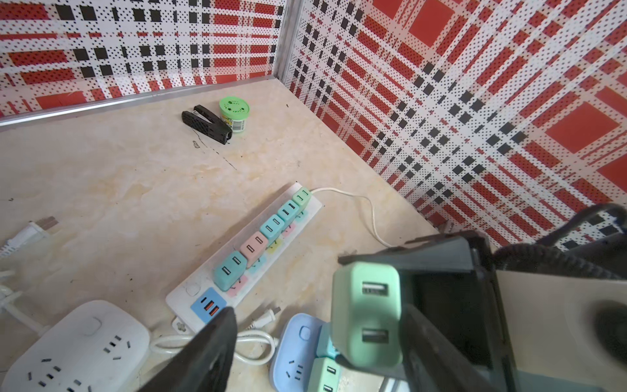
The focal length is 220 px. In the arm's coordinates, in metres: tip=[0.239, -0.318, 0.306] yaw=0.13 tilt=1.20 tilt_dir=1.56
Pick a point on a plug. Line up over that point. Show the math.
Plug: pixel (366, 315)
Spot straight below the gripper: (243, 373)
Offset right in the picture ≈ 0.023 m
Offset up in the picture ≈ 0.003 m
Picture right, in the arm's axes = (cos(yaw), sin(yaw)) = (cos(0.13), sin(0.13)) = (0.992, 0.130)
Picture up, in the arm's axes = (-sin(yaw), cos(yaw)) = (-0.130, 0.992)
Move = offset right * picture right + offset up * picture up = 0.023 * (0.992, 0.130) + 0.003 * (-0.130, 0.992) = (0.022, 0.006) m
New position = tip + move = (0.239, -0.318) + (0.022, 0.006) = (0.261, -0.312) m
Distance to move = sqrt(0.022^2 + 0.006^2) = 0.023 m
Lined up already (within 0.02 m)? 0.023 >= 0.02, so no
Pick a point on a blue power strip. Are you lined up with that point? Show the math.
Blue power strip: pixel (298, 342)
Spot straight below the gripper: (243, 373)
Offset right in the picture ≈ 0.069 m
Offset up in the picture ≈ 0.032 m
Picture right, in the arm's axes = (cos(yaw), sin(yaw)) = (cos(0.13), sin(0.13)) = (0.992, 0.130)
Picture up, in the arm's axes = (-sin(yaw), cos(yaw)) = (-0.130, 0.992)
Move = offset right * picture right + offset up * picture up = 0.069 * (0.992, 0.130) + 0.032 * (-0.130, 0.992) = (0.064, 0.041) m
New position = tip + move = (0.239, -0.318) + (0.064, 0.041) = (0.303, -0.277) m
Distance to move = sqrt(0.064^2 + 0.041^2) = 0.076 m
Lined up (within 0.02 m)? 0.076 >= 0.02, so no
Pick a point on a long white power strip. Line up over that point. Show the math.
Long white power strip: pixel (189, 298)
Spot straight below the gripper: (243, 373)
Offset right in the picture ≈ -0.090 m
Offset up in the picture ≈ 0.074 m
Picture right, in the arm's axes = (cos(yaw), sin(yaw)) = (cos(0.13), sin(0.13)) = (0.992, 0.130)
Picture up, in the arm's axes = (-sin(yaw), cos(yaw)) = (-0.130, 0.992)
Move = offset right * picture right + offset up * picture up = -0.090 * (0.992, 0.130) + 0.074 * (-0.130, 0.992) = (-0.099, 0.062) m
New position = tip + move = (0.239, -0.318) + (-0.099, 0.062) = (0.140, -0.256) m
Distance to move = sqrt((-0.099)^2 + 0.062^2) = 0.117 m
Lined up already (within 0.02 m)? 0.117 >= 0.02, so no
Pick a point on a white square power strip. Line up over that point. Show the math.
White square power strip: pixel (77, 342)
Spot straight below the gripper: (243, 373)
Offset right in the picture ≈ -0.187 m
Offset up in the picture ≈ 0.022 m
Picture right, in the arm's axes = (cos(yaw), sin(yaw)) = (cos(0.13), sin(0.13)) = (0.992, 0.130)
Picture up, in the arm's axes = (-sin(yaw), cos(yaw)) = (-0.130, 0.992)
Move = offset right * picture right + offset up * picture up = -0.187 * (0.992, 0.130) + 0.022 * (-0.130, 0.992) = (-0.188, -0.002) m
New position = tip + move = (0.239, -0.318) + (-0.188, -0.002) = (0.051, -0.320) m
Distance to move = sqrt((-0.188)^2 + (-0.002)^2) = 0.188 m
Lined up already (within 0.02 m)? 0.188 >= 0.02, so no
